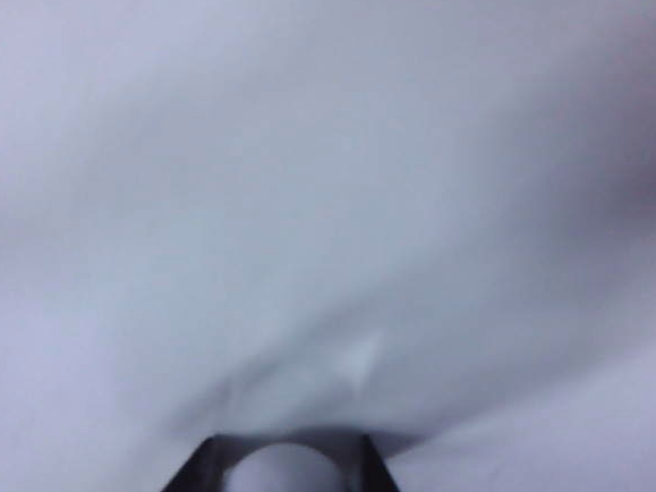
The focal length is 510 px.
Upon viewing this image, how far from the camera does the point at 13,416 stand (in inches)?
4.16

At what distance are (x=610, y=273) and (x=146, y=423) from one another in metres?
0.096

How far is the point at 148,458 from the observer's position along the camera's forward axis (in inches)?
4.32

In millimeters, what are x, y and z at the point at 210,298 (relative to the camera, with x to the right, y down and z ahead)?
(-22, 10, 97)

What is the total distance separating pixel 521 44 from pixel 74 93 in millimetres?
72

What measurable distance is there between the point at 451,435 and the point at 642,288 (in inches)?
1.88

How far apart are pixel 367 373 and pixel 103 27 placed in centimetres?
7.6

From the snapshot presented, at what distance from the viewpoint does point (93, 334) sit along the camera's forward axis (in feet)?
0.326

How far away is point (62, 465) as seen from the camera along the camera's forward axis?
0.361 feet

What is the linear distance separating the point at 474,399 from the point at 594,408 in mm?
25

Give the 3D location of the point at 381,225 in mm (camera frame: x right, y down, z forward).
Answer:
(10, -4, 92)

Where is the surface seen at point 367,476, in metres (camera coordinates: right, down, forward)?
(0.007, 0.038, 0.085)

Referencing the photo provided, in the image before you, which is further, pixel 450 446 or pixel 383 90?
pixel 450 446

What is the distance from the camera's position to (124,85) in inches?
3.27

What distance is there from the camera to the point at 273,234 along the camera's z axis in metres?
0.092

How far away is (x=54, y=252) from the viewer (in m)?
0.093

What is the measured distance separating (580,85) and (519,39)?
0.013m

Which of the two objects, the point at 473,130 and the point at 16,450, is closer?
the point at 473,130

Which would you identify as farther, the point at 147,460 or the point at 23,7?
the point at 147,460

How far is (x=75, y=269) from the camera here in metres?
0.094

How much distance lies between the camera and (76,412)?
106 mm
